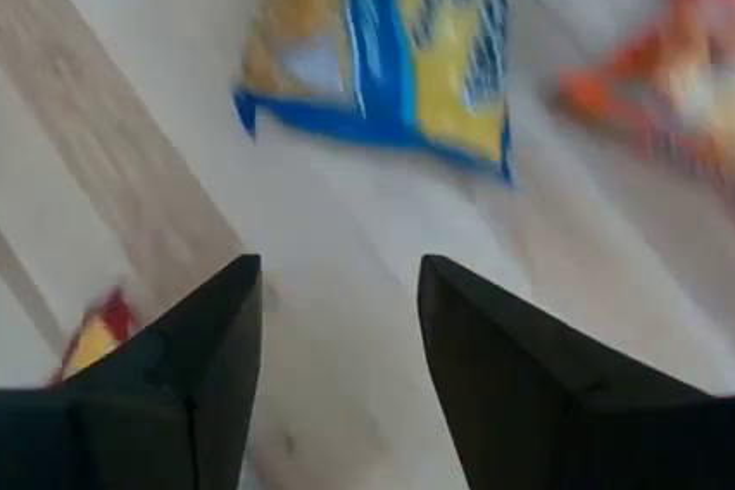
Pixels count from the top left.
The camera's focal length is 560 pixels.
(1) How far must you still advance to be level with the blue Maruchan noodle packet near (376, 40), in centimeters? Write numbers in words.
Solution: Eleven centimetres
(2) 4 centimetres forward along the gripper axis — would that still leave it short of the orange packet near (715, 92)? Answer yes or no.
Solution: Yes
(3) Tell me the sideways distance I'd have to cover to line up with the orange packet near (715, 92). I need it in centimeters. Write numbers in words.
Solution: Fourteen centimetres to the right
